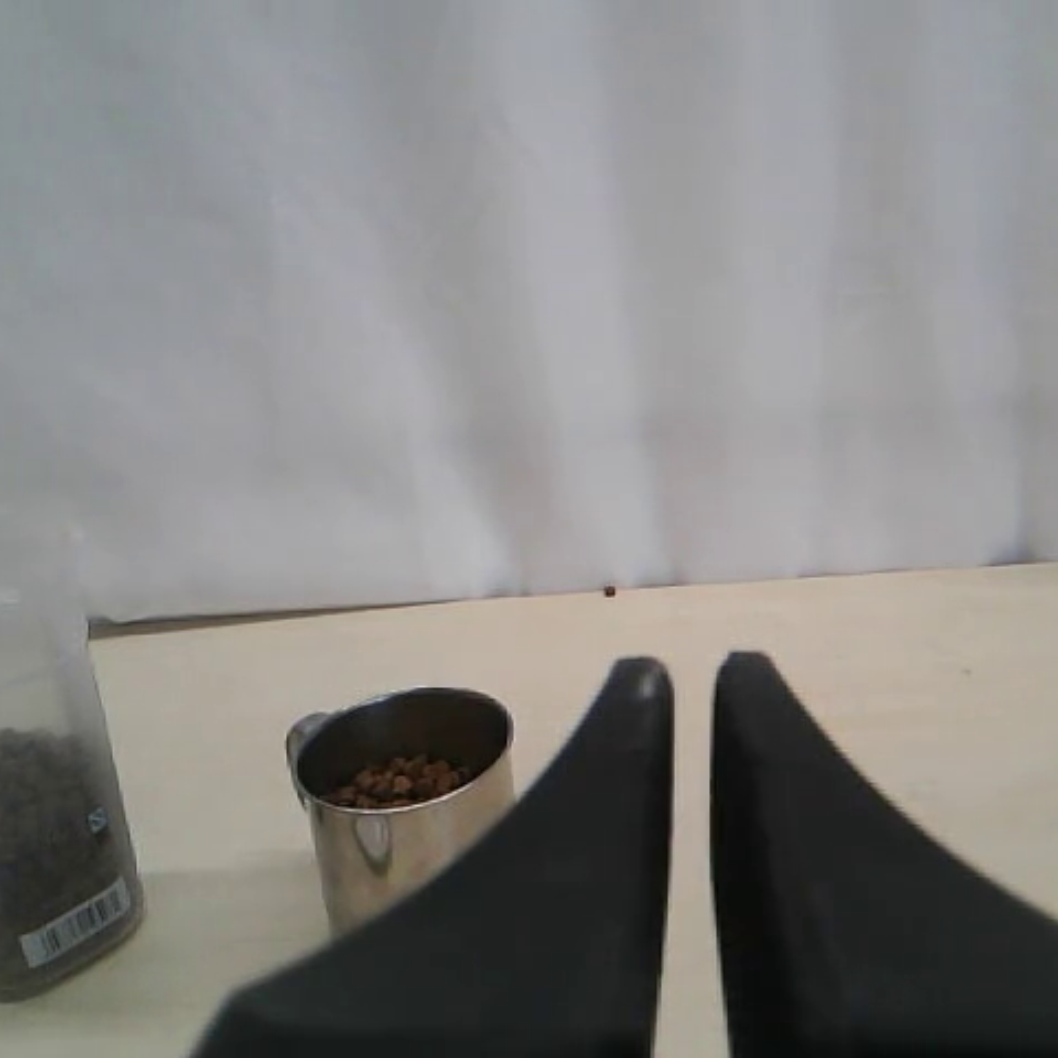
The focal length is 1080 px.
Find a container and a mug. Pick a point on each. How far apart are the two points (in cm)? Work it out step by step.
Container: at (47, 891), depth: about 40.5 cm
Mug: at (375, 854), depth: about 38.8 cm
Gap across the image: about 12.7 cm
Depth gap = 40.5 - 38.8 = 1.7 cm
Total distance = sqrt(gap across the image^2 + depth gap^2) = sqrt(12.7^2 + 1.7^2) = 12.8 cm
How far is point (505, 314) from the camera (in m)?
0.66
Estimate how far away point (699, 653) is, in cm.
64.0
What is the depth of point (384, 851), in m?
0.39
